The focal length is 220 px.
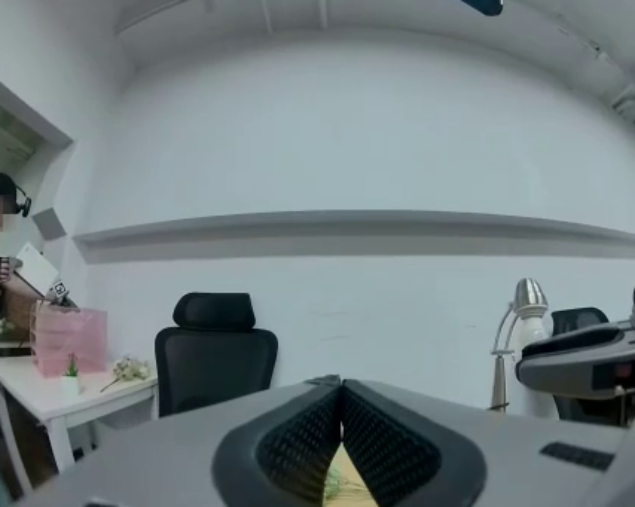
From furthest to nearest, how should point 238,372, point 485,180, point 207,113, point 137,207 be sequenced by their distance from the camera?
1. point 207,113
2. point 137,207
3. point 485,180
4. point 238,372

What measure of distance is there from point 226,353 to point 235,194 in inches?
25.78

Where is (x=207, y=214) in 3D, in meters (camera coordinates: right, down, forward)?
(-0.472, -0.170, 0.926)

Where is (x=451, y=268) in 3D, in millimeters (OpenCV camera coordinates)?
(598, 59, 899)

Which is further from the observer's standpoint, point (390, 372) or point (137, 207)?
point (137, 207)

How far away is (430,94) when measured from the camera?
1010mm

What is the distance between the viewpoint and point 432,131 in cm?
93.8

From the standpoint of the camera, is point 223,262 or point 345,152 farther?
point 223,262

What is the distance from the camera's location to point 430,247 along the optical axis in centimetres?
93.4

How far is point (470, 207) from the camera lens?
0.82 metres

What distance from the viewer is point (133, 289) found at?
3.440 ft

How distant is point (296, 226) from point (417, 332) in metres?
0.70

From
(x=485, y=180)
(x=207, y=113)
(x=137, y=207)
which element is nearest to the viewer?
(x=485, y=180)

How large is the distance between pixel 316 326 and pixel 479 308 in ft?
2.44

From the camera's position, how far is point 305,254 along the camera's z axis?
0.99m

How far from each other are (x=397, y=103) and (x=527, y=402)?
5.416 feet

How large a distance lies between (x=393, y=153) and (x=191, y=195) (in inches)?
36.18

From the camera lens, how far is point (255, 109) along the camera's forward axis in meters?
1.07

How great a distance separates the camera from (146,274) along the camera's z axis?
1.06m

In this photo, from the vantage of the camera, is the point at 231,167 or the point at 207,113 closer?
the point at 231,167

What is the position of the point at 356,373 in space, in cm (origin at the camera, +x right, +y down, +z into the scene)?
(15.4, 49.8, 83.8)

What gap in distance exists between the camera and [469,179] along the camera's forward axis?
33.66 inches

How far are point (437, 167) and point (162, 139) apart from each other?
4.722 feet
